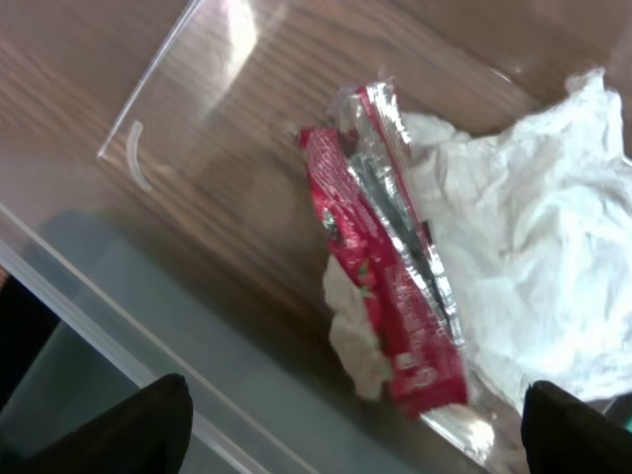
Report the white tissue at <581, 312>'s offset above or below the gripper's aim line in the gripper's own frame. Down 2.9cm.
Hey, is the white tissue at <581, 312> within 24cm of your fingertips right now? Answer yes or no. Yes.
